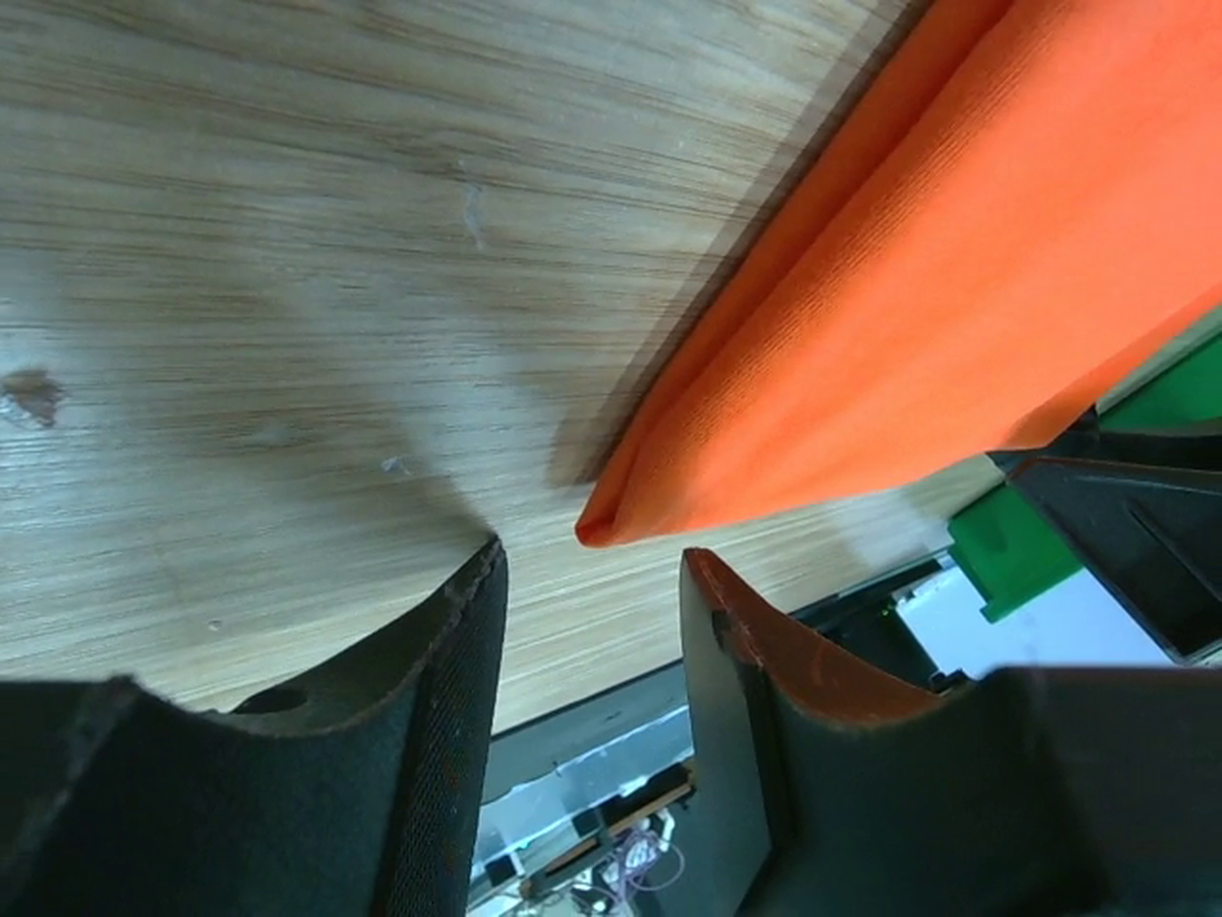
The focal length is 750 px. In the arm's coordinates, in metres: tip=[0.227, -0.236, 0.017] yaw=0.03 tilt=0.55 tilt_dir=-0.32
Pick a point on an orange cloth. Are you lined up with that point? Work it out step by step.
Orange cloth: pixel (999, 237)
Going straight down, the gripper lands at: (571, 513)
Error right in the image: about 0.069 m
Error up in the image: about 0.057 m
Image right, in the arm's axes = (cos(yaw), sin(yaw)) = (cos(0.03), sin(0.03)) = (1.000, 0.030)
Image up, in the arm's axes = (-sin(yaw), cos(yaw)) = (-0.030, 1.000)
Move = error right * image right + error up * image up = 0.069 * (1.000, 0.030) + 0.057 * (-0.030, 1.000) = (0.067, 0.059) m
Goal = tip + move = (0.227, -0.236) + (0.067, 0.059) = (0.294, -0.177) m
Distance to move = sqrt(0.067^2 + 0.059^2) = 0.089 m
Lined up (within 0.02 m)? 0.089 >= 0.02, so no
